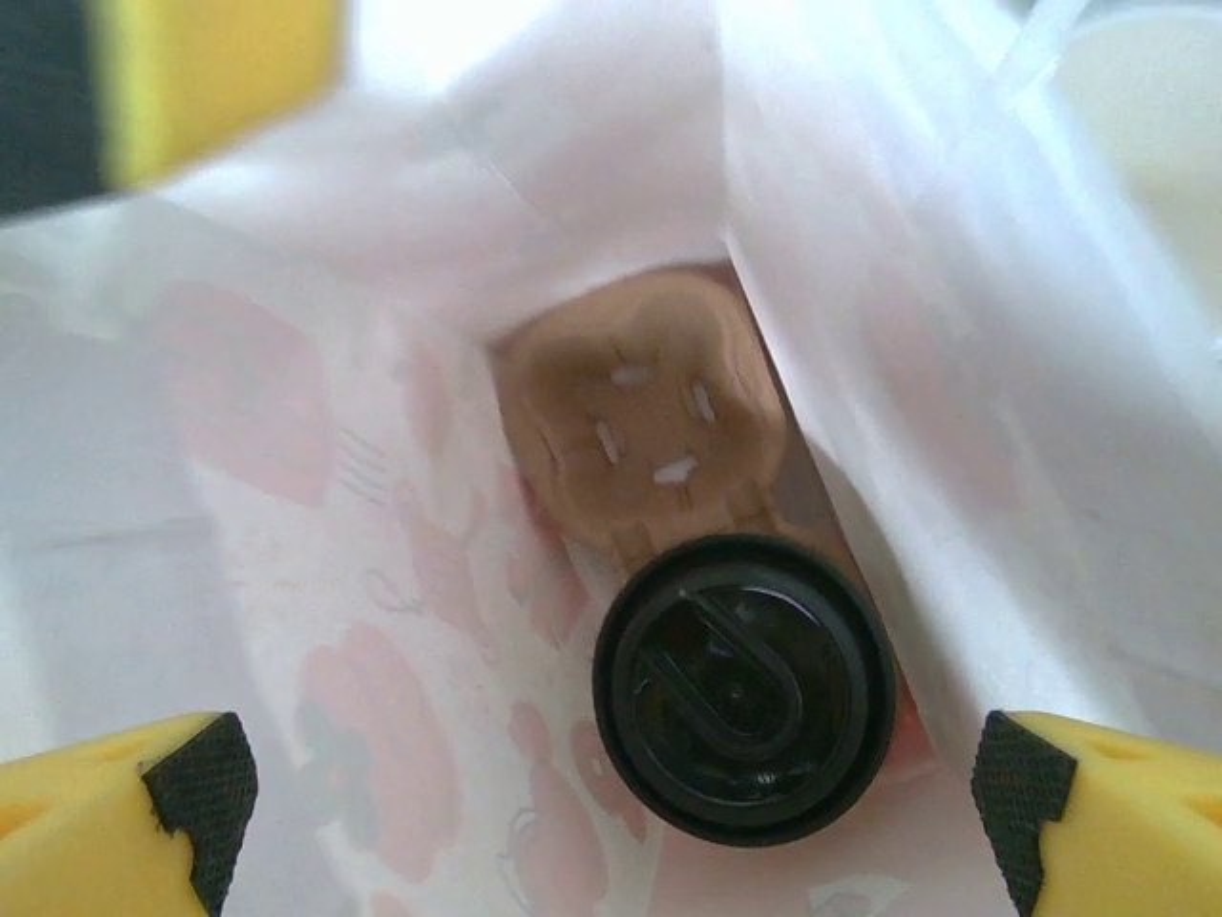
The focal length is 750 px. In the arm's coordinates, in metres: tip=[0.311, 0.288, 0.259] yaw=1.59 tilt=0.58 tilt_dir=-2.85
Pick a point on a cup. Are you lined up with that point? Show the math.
Cup: at (745, 688)
Where the gripper would land: (685, 634)
Error right in the image ≈ 0.016 m
Error up in the image ≈ -0.014 m
Image right, in the arm's axes = (cos(yaw), sin(yaw)) = (cos(1.59), sin(1.59)) = (-0.019, 1.000)
Image up, in the arm's axes = (-sin(yaw), cos(yaw)) = (-1.000, -0.019)
Move = error right · image right + error up · image up = 0.016 · (-0.019, 1.000) + (-0.014) · (-1.000, -0.019) = (0.014, 0.016) m
New position = tip + move = (0.311, 0.288) + (0.014, 0.016) = (0.325, 0.304) m
Length of the move = √(0.014² + 0.016²) = 0.021 m
Lined up (within 0.02 m)? 0.021 ≥ 0.02, so no
